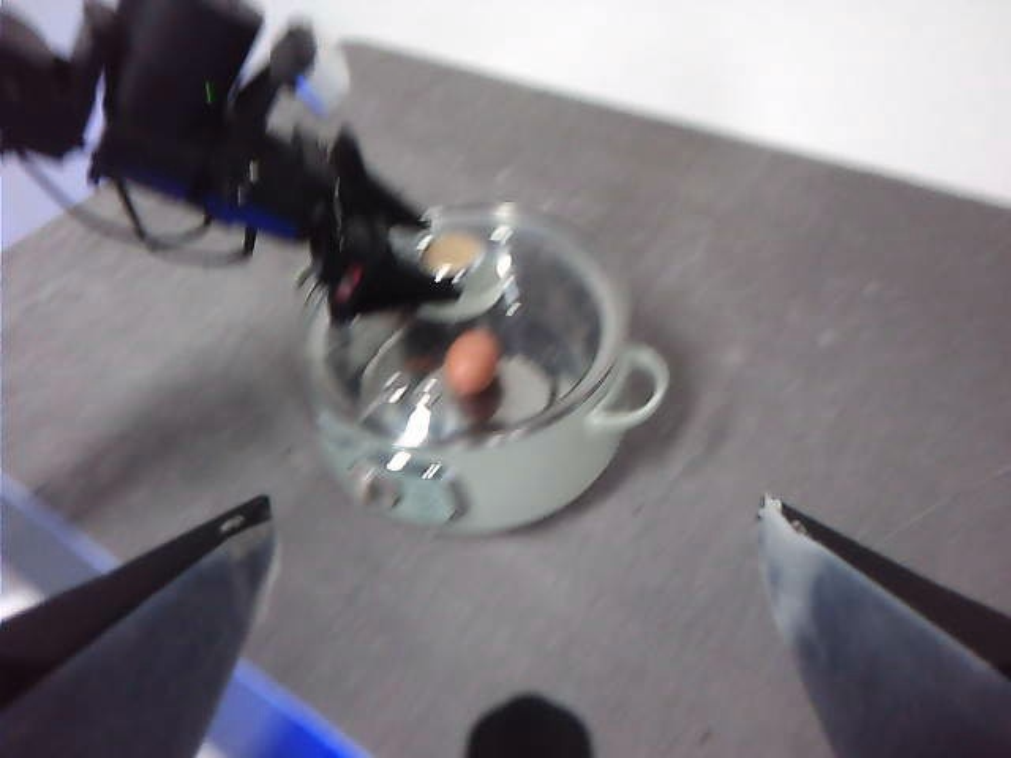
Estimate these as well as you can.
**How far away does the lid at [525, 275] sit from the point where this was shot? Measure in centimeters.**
about 58 centimeters

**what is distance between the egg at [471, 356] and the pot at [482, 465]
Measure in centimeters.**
about 12 centimeters

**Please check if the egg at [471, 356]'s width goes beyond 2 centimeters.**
yep

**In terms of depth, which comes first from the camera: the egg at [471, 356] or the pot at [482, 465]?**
the pot

